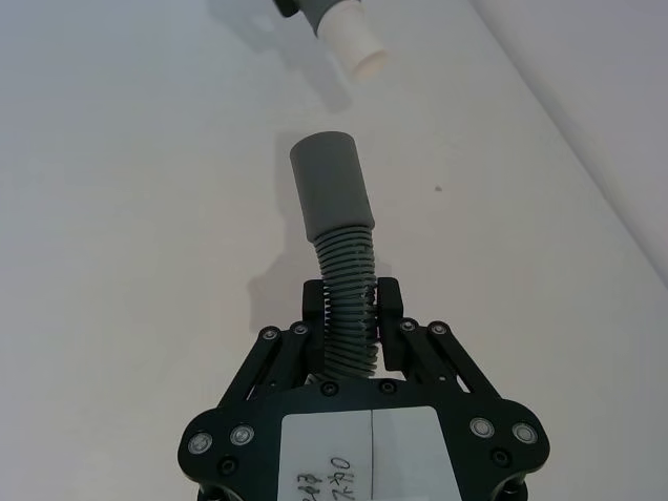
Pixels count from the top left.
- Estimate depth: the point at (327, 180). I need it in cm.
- 17.2 cm
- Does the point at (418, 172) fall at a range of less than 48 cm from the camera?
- yes
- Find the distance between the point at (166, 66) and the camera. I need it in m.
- 0.258 m
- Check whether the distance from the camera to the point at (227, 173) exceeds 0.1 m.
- yes
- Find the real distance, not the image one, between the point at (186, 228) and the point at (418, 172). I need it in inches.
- 6.9 in
